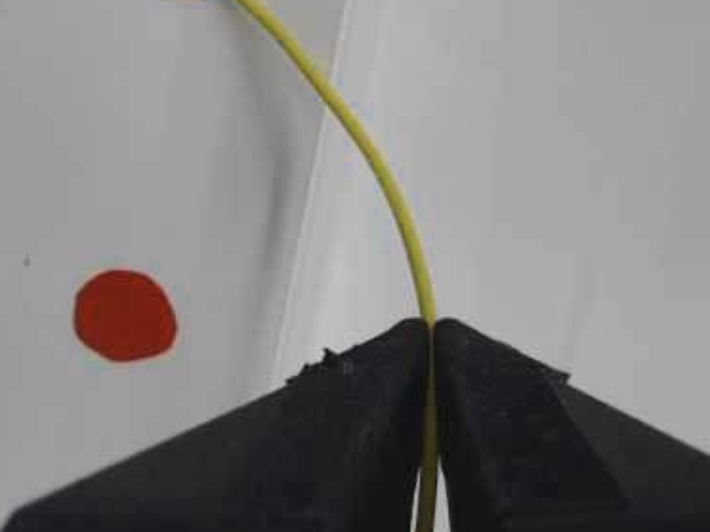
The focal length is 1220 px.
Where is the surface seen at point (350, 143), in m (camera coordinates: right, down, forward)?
(-0.001, -0.022, 0.221)

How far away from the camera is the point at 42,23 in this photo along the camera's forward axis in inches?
7.73

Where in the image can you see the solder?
(378, 166)

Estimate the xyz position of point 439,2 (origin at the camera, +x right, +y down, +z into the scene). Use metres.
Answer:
(0.015, -0.047, 0.219)

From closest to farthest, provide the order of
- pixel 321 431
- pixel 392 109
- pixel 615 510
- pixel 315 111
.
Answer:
pixel 615 510 < pixel 321 431 < pixel 315 111 < pixel 392 109

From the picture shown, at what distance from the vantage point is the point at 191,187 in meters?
0.200

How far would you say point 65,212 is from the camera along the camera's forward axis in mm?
201

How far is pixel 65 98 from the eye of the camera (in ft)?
0.650

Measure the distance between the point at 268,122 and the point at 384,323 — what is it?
4.8 centimetres

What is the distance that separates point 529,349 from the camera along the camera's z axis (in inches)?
8.94

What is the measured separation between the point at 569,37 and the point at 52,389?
11.0 centimetres

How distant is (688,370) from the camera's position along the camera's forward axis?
8.99 inches

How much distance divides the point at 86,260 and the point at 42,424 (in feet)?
0.096

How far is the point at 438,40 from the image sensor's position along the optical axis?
8.65 inches

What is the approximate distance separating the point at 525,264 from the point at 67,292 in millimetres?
82

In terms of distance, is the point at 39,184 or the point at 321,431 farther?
the point at 39,184

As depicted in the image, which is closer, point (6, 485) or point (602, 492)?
point (602, 492)

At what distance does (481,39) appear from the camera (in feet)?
0.721
